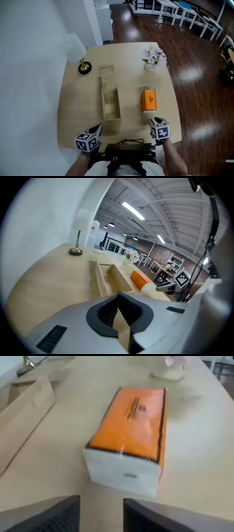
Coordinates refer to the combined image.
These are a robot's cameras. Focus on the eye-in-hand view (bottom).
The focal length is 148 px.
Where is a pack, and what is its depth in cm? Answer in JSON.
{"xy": [131, 426], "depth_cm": 17.6}
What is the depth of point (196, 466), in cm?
20.1
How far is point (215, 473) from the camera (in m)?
0.186
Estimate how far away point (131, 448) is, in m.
0.152
